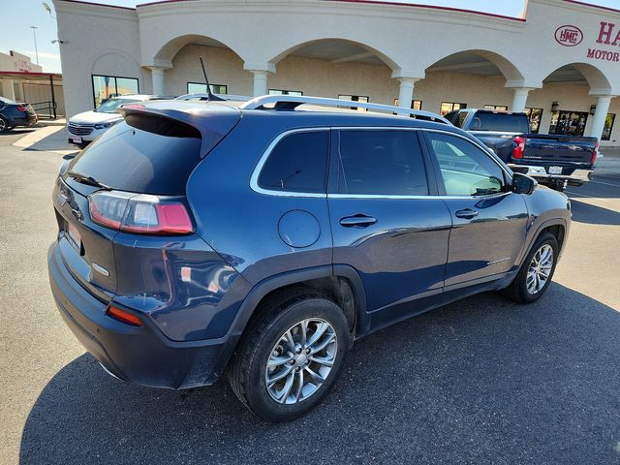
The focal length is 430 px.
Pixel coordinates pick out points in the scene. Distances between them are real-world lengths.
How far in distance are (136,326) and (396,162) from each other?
1.95 metres

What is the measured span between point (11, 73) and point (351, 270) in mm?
39464

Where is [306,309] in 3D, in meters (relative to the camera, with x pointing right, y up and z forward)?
(-0.02, -0.44, 2.44)

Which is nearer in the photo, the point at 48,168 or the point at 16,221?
the point at 16,221

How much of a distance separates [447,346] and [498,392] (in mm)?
625

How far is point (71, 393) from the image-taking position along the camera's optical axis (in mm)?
2711

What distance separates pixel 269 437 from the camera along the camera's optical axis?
245cm

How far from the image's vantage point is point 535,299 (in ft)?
14.5

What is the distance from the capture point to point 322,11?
52.1ft

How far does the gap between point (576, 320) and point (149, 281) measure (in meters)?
4.01

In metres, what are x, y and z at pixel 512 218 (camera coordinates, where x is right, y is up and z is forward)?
(1.79, 0.12, 3.77)

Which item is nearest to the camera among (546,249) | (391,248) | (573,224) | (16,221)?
(391,248)

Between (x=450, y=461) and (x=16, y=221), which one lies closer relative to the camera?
(x=450, y=461)

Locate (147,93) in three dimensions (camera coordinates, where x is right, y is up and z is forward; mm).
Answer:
(-7475, 6404, 19703)

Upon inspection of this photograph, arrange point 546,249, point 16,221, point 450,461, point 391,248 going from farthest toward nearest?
point 16,221, point 546,249, point 391,248, point 450,461

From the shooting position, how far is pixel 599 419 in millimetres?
2744

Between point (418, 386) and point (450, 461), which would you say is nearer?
point (450, 461)

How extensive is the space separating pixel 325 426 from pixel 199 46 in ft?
67.6

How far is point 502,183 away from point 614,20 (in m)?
21.2

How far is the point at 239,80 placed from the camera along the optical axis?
20.7 m

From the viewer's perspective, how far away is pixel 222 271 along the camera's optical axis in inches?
82.7

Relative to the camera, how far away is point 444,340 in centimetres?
363

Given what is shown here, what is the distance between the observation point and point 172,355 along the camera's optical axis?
82.9 inches
